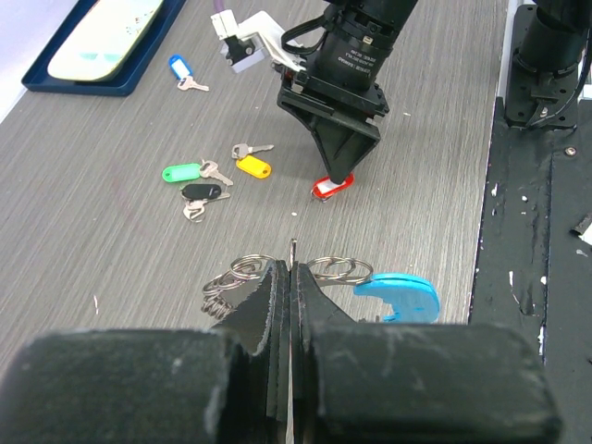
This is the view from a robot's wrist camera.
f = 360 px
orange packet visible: no
green-tagged key pixel: (181,172)
the surface at (213,207) z distance from camera: 42.3 centimeters
